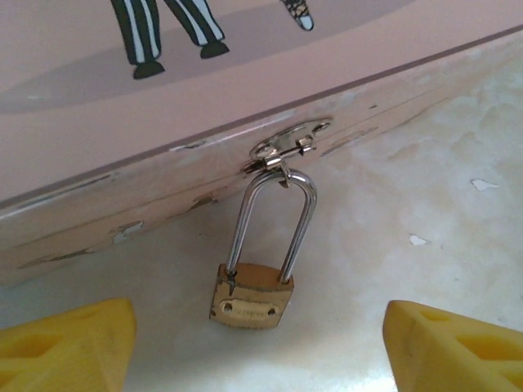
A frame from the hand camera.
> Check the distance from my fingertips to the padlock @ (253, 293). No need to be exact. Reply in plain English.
3 cm.
